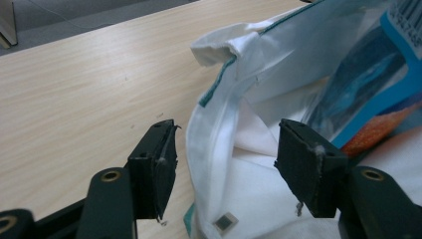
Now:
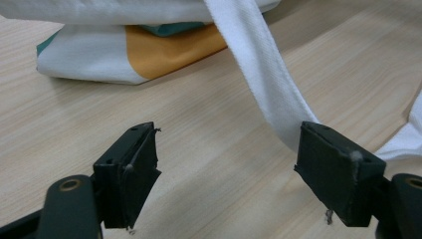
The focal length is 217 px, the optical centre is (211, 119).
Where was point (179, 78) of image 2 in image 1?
out of view
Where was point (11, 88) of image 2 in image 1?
out of view
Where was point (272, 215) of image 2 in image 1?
out of view
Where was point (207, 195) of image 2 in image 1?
out of view
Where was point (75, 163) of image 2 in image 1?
out of view
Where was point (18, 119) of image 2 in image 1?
out of view
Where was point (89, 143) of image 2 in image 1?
out of view
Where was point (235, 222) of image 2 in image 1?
out of view
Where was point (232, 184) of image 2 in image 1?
out of view
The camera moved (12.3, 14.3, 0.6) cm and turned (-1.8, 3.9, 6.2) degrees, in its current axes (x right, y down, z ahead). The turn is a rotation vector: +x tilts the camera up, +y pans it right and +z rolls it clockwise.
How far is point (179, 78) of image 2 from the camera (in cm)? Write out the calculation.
In image 1: out of view, so can't triangulate
Estimated depth ≈ 17.8 cm
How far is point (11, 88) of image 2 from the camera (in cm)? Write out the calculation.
In image 1: out of view, so can't triangulate
Estimated depth ≈ 16.8 cm
